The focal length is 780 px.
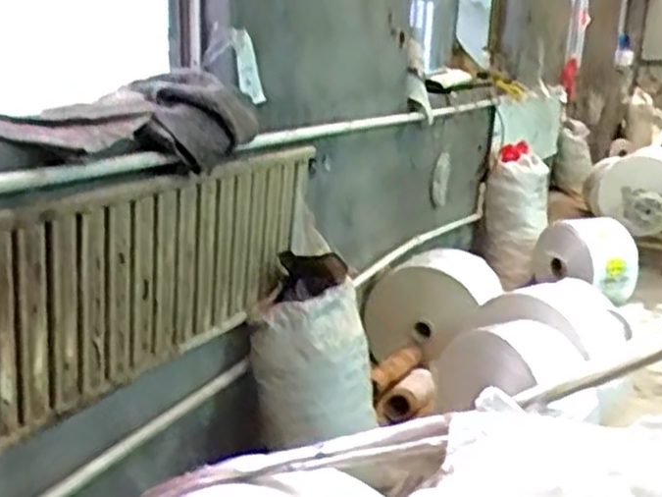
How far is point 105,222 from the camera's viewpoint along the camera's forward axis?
1611 mm

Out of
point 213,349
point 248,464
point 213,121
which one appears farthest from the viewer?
point 213,349

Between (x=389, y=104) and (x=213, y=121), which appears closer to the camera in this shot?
(x=213, y=121)

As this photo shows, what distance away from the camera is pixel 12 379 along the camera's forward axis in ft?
4.740

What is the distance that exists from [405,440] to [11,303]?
829mm

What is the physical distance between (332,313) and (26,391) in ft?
2.888

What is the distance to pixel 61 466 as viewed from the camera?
64.38 inches

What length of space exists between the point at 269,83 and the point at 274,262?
0.489m

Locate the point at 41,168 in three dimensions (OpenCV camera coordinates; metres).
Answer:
(-0.528, -0.146, 1.436)

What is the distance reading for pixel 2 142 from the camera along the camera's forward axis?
1.456 m

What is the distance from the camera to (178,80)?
5.851 feet

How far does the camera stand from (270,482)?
3.430 feet

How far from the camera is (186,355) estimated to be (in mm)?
1950

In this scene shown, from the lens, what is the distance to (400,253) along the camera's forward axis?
292.7cm

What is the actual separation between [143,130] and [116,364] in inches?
20.22

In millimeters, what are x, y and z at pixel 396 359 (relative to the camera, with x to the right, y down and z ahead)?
(235, 399, 2798)

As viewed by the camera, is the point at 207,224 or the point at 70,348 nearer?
the point at 70,348

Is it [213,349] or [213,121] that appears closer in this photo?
[213,121]

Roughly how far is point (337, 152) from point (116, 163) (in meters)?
0.967

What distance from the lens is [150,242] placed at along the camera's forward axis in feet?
5.840

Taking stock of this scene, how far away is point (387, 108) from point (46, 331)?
1572mm

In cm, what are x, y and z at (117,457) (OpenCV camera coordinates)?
(-48.0, 46.8, 176.4)

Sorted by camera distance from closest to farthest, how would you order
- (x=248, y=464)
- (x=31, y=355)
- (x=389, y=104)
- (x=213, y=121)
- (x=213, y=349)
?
(x=248, y=464), (x=31, y=355), (x=213, y=121), (x=213, y=349), (x=389, y=104)
